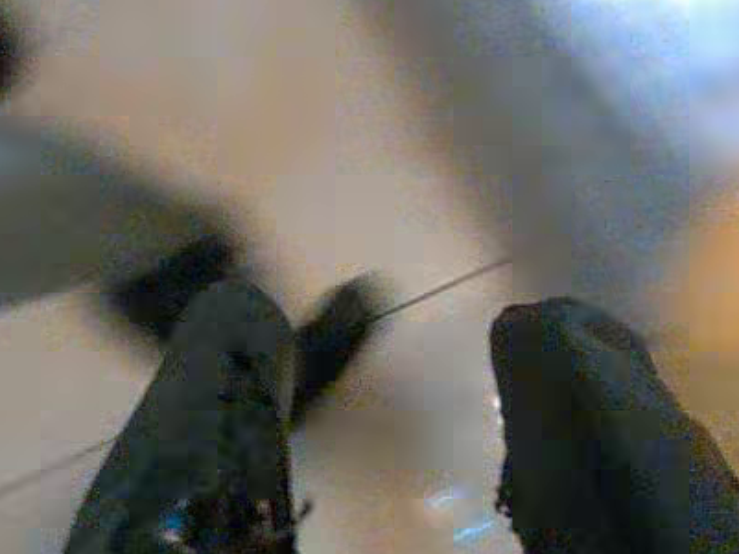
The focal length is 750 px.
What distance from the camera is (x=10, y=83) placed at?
36.41 inches

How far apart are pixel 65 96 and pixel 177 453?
93.5cm

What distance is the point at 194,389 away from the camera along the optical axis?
72 millimetres

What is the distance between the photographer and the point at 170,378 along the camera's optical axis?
0.242ft

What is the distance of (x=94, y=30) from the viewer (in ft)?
2.972

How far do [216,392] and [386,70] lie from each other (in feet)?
2.639

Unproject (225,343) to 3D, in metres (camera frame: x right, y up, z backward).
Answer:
(-0.015, -0.007, -0.080)

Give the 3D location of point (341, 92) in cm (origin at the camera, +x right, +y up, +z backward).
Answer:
(-3.1, 20.9, -83.9)

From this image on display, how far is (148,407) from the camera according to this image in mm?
71

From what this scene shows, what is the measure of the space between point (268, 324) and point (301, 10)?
2.716ft

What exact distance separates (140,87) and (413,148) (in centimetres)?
33.8

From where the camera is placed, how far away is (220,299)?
92 millimetres

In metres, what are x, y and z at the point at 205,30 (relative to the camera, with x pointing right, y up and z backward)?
(-0.194, 0.294, -0.871)

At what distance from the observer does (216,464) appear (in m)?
0.065

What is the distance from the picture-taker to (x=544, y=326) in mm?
89

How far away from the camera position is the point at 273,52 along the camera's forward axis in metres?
0.852
